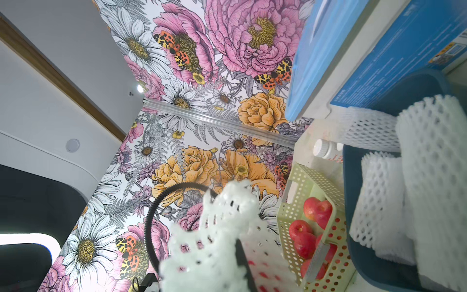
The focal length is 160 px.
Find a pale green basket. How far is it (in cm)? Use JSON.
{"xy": [341, 266], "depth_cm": 29.2}
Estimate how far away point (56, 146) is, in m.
1.579
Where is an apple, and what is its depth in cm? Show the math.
Pixel: (299, 226)
Opposite edges: (289, 232), (309, 224)
Size in pixels = sqrt((309 - 289)^2 + (232 - 224)^2) = 22 px
Physical size ≈ 5.9 cm
Depth = focal length * physical size / size in pixels = 160 * 5.9 / 22 = 42.9 cm
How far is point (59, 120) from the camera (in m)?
1.571
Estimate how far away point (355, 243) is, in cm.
23.8
